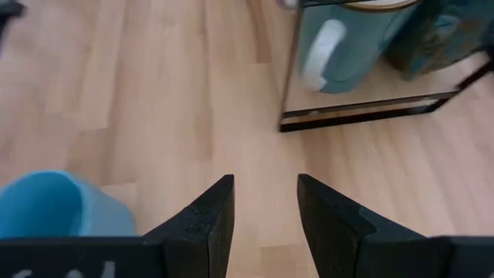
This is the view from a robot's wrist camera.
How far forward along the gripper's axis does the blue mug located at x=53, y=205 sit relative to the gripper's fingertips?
11.0 centimetres
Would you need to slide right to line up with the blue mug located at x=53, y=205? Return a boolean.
False
